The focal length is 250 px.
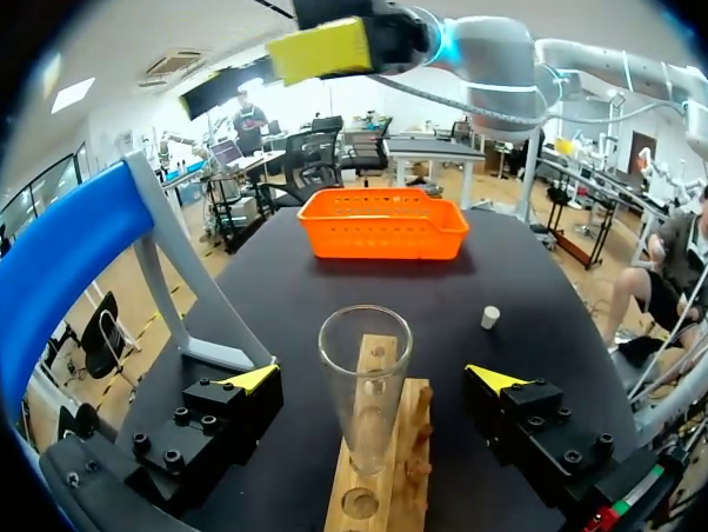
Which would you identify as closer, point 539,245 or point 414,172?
point 539,245

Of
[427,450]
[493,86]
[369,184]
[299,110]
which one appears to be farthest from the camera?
[299,110]

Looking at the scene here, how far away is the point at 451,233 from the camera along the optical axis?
1.274ft

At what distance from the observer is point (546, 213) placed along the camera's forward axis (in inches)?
98.21

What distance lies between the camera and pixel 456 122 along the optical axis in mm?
3692

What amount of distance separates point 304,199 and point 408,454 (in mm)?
1495

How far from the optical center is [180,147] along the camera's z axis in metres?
2.62

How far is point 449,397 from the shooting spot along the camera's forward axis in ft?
0.74

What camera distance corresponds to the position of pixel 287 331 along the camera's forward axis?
1.069 feet

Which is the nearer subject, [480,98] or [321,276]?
[480,98]

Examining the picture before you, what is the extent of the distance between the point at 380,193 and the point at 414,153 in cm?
122.3

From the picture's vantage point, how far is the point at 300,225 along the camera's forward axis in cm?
59.4

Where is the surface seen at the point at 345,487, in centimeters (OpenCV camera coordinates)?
(-0.8, 13.0, 10.4)

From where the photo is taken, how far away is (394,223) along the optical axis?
0.39 metres

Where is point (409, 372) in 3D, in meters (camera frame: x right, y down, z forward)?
(0.062, 0.120, 0.259)

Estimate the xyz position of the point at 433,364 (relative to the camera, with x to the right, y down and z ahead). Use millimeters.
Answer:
(91, 114, 264)

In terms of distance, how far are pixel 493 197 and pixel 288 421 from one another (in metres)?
3.48

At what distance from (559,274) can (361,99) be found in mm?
5068

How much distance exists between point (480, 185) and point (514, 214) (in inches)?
57.37

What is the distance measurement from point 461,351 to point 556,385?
13.9cm

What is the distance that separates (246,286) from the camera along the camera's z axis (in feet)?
1.36

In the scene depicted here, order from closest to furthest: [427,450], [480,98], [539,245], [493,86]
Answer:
[427,450] → [493,86] → [480,98] → [539,245]

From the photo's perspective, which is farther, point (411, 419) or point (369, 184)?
point (369, 184)
